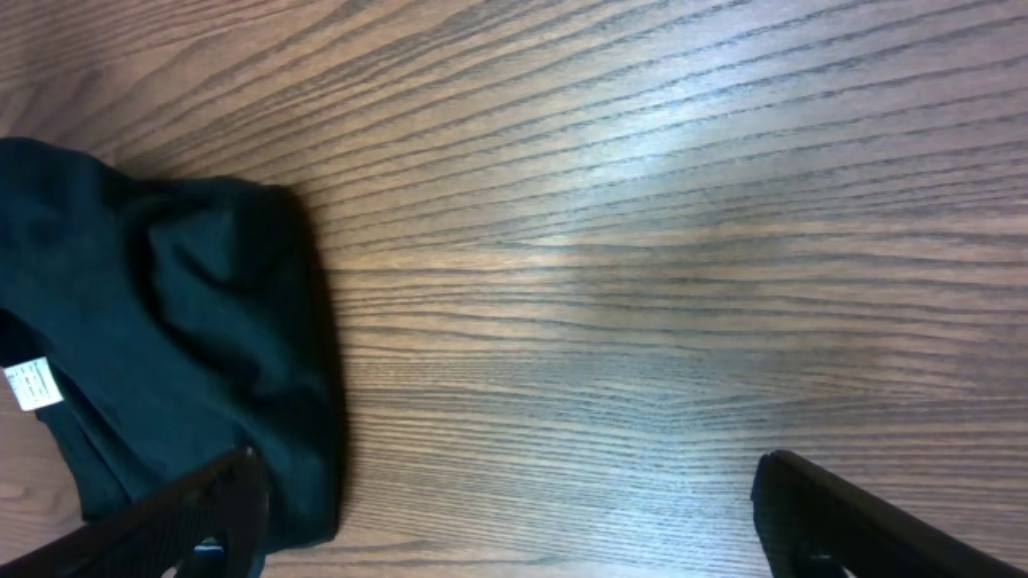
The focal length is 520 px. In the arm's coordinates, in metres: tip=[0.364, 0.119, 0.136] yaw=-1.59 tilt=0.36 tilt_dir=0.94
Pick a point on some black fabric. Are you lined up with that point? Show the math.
Black fabric: at (158, 275)
Where the gripper would land: (609, 297)
Offset right in the image ≈ -0.210 m
Offset up in the image ≈ 0.005 m
Image right, in the arm's axes = (cos(yaw), sin(yaw)) = (cos(-1.59), sin(-1.59)) = (-0.019, -1.000)
Image up, in the arm's axes = (-sin(yaw), cos(yaw)) = (1.000, -0.019)
Move = offset right × image right + offset up × image up = -0.210 × (-0.019, -1.000) + 0.005 × (1.000, -0.019) = (0.009, 0.210) m
Goal = tip + move = (0.364, 0.119) + (0.009, 0.210) = (0.373, 0.329) m
Length of the move = √(0.009² + 0.210²) = 0.210 m
Lined up (within 0.02 m)? 0.210 ≥ 0.02, so no
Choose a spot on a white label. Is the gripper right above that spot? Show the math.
White label: at (29, 378)
Where the gripper would land: (609, 297)
Offset right in the image ≈ -0.313 m
Offset up in the image ≈ -0.059 m
Image right, in the arm's axes = (cos(yaw), sin(yaw)) = (cos(-1.59), sin(-1.59)) = (-0.019, -1.000)
Image up, in the arm's axes = (-sin(yaw), cos(yaw)) = (1.000, -0.019)
Move = offset right × image right + offset up × image up = -0.313 × (-0.019, -1.000) + (-0.059) × (1.000, -0.019) = (-0.053, 0.314) m
Goal = tip + move = (0.364, 0.119) + (-0.053, 0.314) = (0.311, 0.433) m
Length of the move = √((-0.053)² + 0.314²) = 0.318 m
Lined up (within 0.02 m)? 0.318 ≥ 0.02, so no
